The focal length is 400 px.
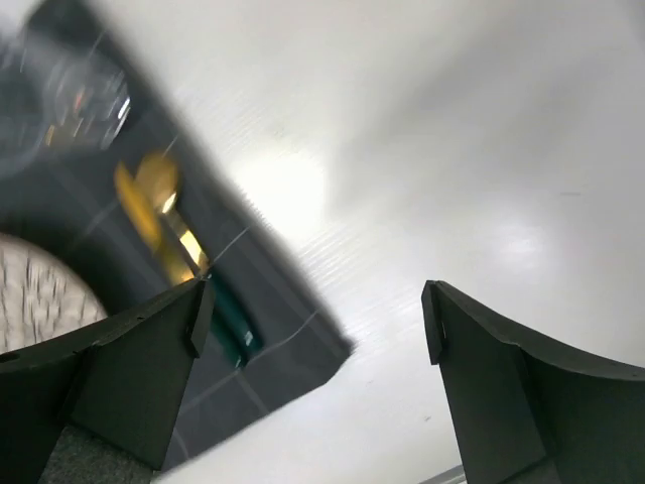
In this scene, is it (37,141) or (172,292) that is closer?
(172,292)

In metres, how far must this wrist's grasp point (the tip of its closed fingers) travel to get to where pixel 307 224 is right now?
0.167

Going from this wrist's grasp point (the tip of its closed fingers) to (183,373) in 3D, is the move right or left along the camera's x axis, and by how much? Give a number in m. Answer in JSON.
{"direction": "left", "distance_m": 0.043}

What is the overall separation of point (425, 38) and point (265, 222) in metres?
0.176

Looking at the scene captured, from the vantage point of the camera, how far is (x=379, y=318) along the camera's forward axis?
329 millimetres

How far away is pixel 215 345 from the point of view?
1.144 ft

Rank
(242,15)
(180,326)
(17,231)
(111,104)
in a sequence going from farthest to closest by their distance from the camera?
1. (17,231)
2. (111,104)
3. (242,15)
4. (180,326)

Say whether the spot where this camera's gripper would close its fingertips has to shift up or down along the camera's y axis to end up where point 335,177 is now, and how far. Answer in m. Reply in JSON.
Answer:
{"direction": "up", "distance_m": 0.065}

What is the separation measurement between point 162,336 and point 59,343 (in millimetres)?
30

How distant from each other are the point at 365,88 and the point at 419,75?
0.126ft

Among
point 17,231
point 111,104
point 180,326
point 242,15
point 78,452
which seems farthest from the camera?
point 17,231

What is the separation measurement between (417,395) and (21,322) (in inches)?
14.44

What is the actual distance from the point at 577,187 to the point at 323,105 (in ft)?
0.636

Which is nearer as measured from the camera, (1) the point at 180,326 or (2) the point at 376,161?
(1) the point at 180,326

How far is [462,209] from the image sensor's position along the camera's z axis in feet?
0.974

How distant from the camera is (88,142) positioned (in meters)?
0.309

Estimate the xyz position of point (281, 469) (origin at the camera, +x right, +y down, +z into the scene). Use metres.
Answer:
(-0.049, 0.228, 0.389)

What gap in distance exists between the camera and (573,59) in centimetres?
26.1

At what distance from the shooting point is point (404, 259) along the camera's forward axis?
0.313 meters

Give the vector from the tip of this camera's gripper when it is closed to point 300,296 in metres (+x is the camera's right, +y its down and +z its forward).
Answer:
(-0.019, 0.028, 0.173)

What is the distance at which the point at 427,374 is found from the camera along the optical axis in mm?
340

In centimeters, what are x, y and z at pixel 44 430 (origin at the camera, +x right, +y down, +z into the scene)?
(-5.0, 3.3, 6.8)

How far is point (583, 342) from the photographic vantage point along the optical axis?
316mm

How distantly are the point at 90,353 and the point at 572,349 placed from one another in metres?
0.103

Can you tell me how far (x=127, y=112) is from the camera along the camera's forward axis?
11.74 inches

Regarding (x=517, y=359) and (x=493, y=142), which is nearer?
(x=517, y=359)

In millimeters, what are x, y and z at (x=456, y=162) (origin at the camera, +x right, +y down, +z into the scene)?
(91, -56, 288)
